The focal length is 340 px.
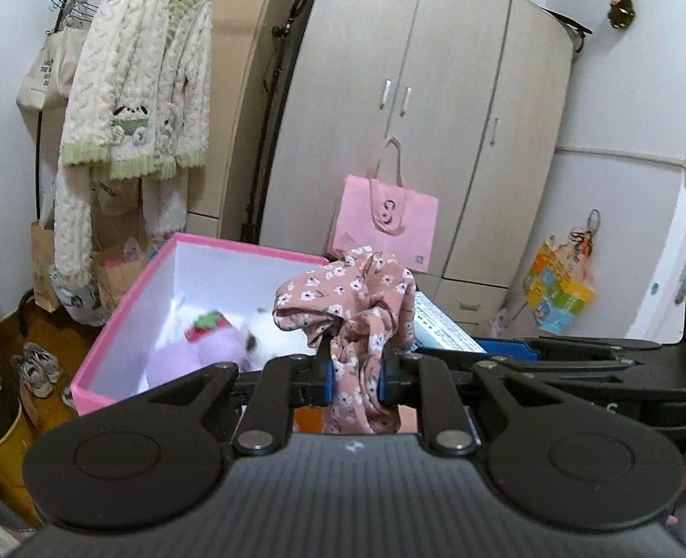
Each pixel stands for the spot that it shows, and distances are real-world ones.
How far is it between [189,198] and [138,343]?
3.387 ft

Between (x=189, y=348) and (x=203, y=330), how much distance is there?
6.8 centimetres

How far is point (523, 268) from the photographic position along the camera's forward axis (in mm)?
1268

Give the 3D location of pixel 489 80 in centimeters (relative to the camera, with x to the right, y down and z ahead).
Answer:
(51.7, -69.6, 96.6)

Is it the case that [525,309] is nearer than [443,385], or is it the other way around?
[443,385]

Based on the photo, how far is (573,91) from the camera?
0.992 m

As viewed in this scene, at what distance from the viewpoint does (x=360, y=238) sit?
102.3 centimetres

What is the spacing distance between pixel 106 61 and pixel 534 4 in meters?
1.445

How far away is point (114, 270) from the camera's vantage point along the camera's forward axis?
0.860 meters

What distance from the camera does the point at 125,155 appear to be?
69.0 centimetres

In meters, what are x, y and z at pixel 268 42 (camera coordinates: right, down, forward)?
(-0.288, -0.885, 1.028)

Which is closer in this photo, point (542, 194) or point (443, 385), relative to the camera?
point (443, 385)

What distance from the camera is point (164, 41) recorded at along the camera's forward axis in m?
0.648

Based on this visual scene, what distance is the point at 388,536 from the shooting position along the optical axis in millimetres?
39

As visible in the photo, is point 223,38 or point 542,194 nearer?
point 223,38

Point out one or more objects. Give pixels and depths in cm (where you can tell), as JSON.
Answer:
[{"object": "pink box", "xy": [121, 308], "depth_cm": 22.9}, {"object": "pink floral cloth", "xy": [358, 299], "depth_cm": 14.6}, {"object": "wardrobe", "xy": [439, 118], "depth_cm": 101.7}, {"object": "strawberry", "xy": [208, 324]}]

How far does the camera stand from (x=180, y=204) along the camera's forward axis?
3.658 ft

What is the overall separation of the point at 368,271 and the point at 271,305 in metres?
0.310
